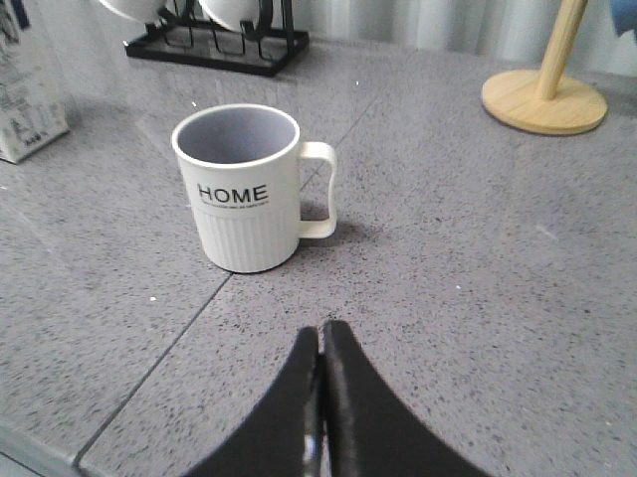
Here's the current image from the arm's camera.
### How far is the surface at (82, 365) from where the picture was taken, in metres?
0.301 m

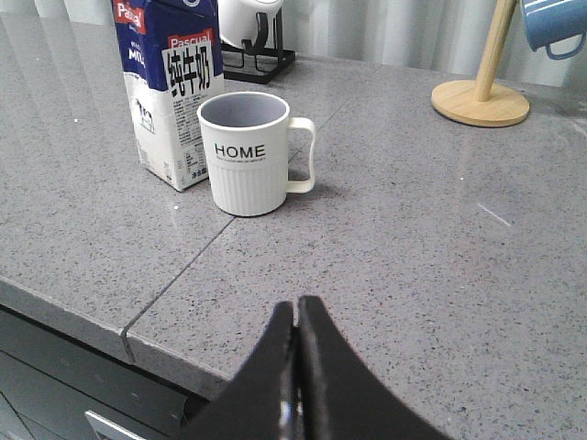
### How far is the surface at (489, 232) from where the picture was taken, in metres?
0.414 m

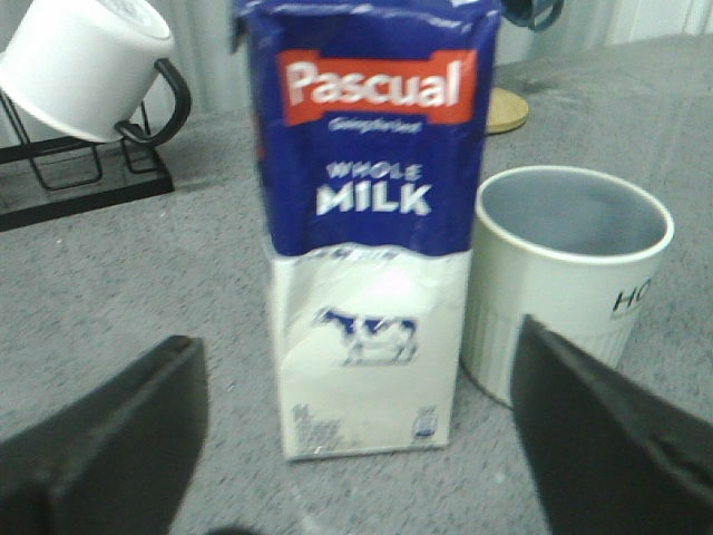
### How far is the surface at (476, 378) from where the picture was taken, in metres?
0.275 m

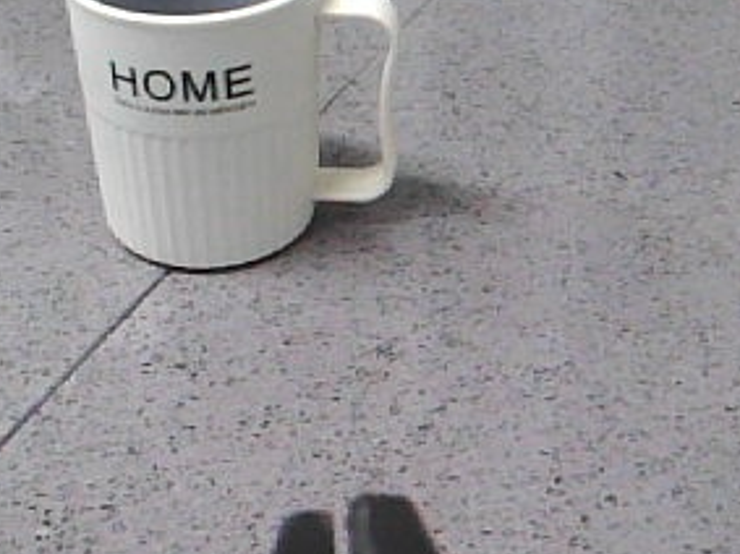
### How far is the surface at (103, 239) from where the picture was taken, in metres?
0.447 m

